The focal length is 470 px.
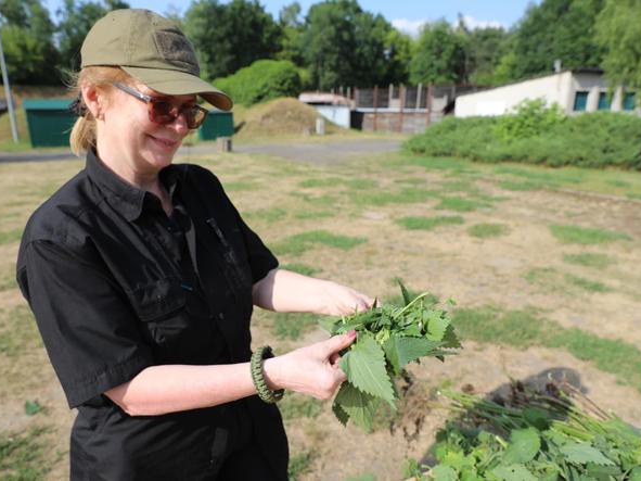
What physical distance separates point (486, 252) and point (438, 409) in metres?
4.09

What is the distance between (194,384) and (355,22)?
74075 millimetres

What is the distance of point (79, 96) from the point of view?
1674 millimetres

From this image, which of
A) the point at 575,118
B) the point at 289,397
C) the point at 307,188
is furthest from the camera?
the point at 575,118

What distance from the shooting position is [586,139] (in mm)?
16638

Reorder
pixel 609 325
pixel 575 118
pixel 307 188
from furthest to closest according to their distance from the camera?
pixel 575 118 > pixel 307 188 > pixel 609 325

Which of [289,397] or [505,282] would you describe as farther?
[505,282]

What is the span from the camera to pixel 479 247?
7.41 m

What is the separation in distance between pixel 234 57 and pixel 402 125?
28589 millimetres

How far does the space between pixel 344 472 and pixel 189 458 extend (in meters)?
1.67

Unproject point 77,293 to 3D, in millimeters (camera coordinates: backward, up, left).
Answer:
(-1307, -147, 673)

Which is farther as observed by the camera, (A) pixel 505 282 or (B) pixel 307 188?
(B) pixel 307 188

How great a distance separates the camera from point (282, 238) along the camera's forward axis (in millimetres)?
7808

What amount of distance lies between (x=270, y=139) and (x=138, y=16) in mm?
31614

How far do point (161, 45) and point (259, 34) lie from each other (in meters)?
64.7

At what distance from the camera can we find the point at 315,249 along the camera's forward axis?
725cm

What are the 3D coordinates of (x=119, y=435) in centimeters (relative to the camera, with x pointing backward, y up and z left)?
(-149, -62, 63)

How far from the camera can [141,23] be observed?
147cm

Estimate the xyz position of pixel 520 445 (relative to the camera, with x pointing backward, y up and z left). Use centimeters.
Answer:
(-195, -84, -82)

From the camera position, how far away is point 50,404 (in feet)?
11.9

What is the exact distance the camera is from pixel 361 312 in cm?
188

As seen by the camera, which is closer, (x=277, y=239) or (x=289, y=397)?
(x=289, y=397)

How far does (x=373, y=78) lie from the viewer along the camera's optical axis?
68.1m
